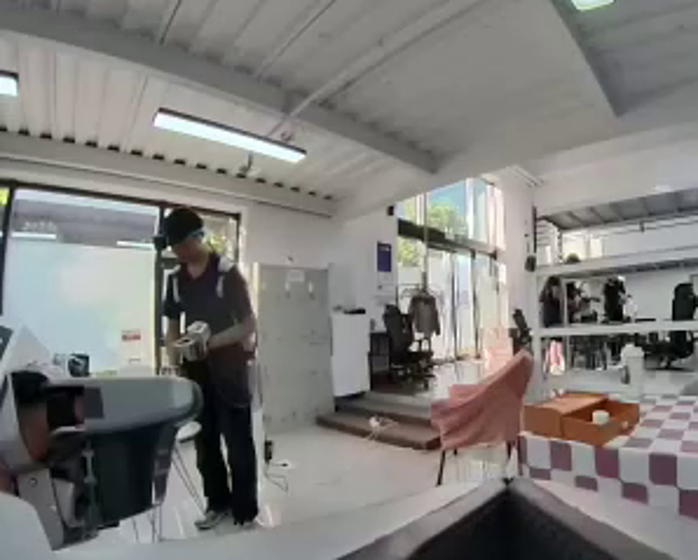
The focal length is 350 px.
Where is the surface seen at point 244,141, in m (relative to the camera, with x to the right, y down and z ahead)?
(-0.887, -1.098, 3.006)

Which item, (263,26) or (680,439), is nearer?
(680,439)

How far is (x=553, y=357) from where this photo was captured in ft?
13.42

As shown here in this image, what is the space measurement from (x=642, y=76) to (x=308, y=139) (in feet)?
10.17

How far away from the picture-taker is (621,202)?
1786 millimetres

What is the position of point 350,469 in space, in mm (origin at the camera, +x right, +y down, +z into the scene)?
(-79, 1547, 2816)

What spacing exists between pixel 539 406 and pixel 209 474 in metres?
2.01

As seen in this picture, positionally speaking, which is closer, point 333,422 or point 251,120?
point 251,120

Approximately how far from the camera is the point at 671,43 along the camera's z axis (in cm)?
144.5

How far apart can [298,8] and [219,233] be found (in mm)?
3314

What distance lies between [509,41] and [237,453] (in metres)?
2.98

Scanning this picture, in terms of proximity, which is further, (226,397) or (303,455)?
(303,455)

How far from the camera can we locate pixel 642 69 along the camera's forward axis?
5.788 feet

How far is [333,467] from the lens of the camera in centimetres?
289.3

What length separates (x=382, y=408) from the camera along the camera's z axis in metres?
4.10

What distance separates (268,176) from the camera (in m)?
4.70

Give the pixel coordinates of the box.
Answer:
[582, 415]

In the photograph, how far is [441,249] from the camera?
6326 mm
